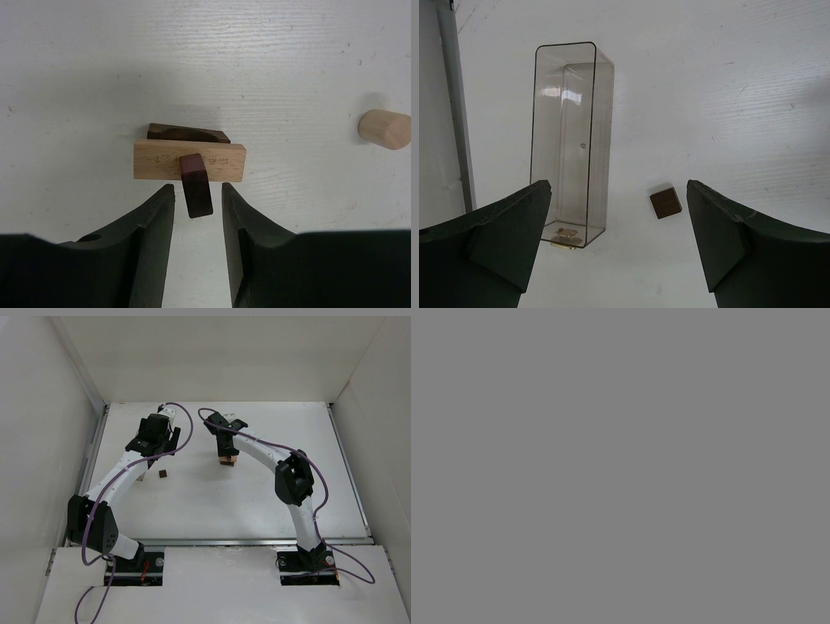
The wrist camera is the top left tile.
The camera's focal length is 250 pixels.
* **the pale beige cylinder seen at (384, 129)-the flat tan slab seen at (160, 161) closer to camera:** flat tan slab
* **depth separation the dark reddish-brown block seen at (194, 183) to the surface at (78, 231) (m):** 0.081
* **depth to the surface at (168, 190) (m):** 0.130
* **more distant: the surface at (77, 226) or the surface at (78, 249):** surface at (77, 226)
